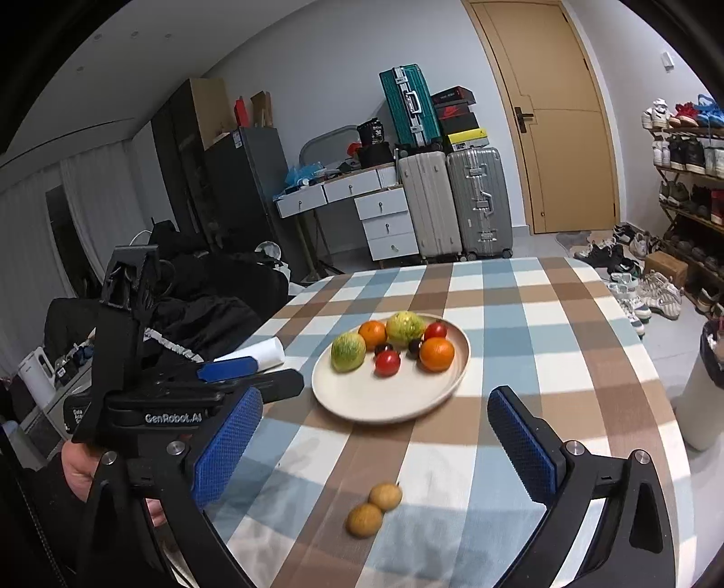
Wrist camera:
The surface at (378,99) sits 2.262 m from the camera.
The distance between the lens and the surface at (396,194) is 2.084 m.
The vector from the surface at (388,299) to the surface at (362,391) has a length of 0.286 m.
The 3D distance between the surface at (378,99) and the surface at (396,194) comes to 1.289 m.
Between the surface at (491,131) and the surface at (362,391), the one more in the foreground is the surface at (362,391).
Taking depth into account, the surface at (360,495) and the surface at (398,425) are 0.099 m apart.
Seen from the camera, the surface at (388,299) lies at a depth of 0.621 m.
The camera is separated from the surface at (398,425) by 0.311 m.
